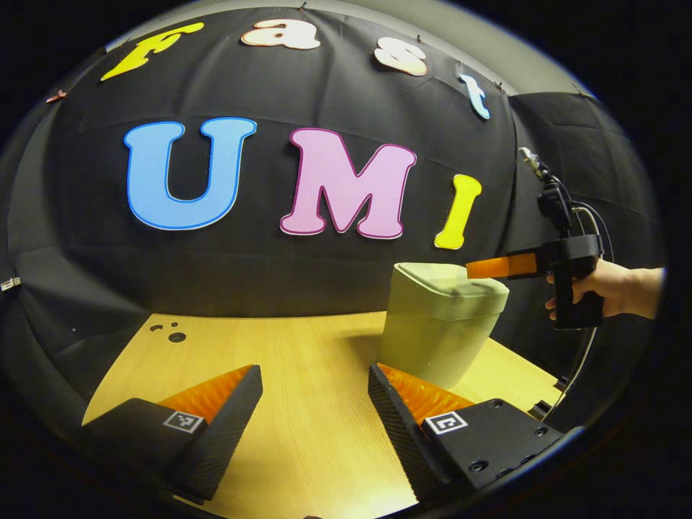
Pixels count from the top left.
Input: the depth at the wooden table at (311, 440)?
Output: About 11 in.
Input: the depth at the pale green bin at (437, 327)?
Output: About 14 in.
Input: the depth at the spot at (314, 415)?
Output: About 13 in.
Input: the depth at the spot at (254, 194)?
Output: About 19 in.
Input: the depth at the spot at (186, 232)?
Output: About 17 in.
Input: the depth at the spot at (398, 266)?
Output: About 20 in.
